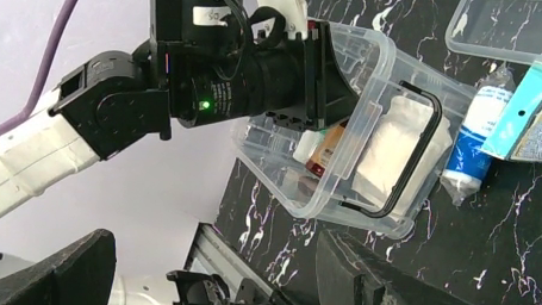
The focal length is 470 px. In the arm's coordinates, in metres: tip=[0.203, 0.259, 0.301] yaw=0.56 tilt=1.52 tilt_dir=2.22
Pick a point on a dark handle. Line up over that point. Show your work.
Dark handle: pixel (434, 122)
Going straight down, the gripper lands: right of the picture
Error right in the picture ≈ -0.044 m
Error up in the picture ≈ 0.176 m
Picture right, in the arm's axes = (cos(yaw), sin(yaw)) = (cos(0.56), sin(0.56)) = (0.847, 0.531)
Picture up, in the arm's axes = (-sin(yaw), cos(yaw)) = (-0.531, 0.847)
Move = error right × picture right + error up × picture up = -0.044 × (0.847, 0.531) + 0.176 × (-0.531, 0.847) = (-0.131, 0.126) m
Target = tip + move = (0.203, 0.259) + (-0.131, 0.126) = (0.072, 0.385) m
Distance to move = √((-0.131)² + 0.126²) = 0.182 m
Lined up already (within 0.02 m)? 0.182 ≥ 0.02, so no
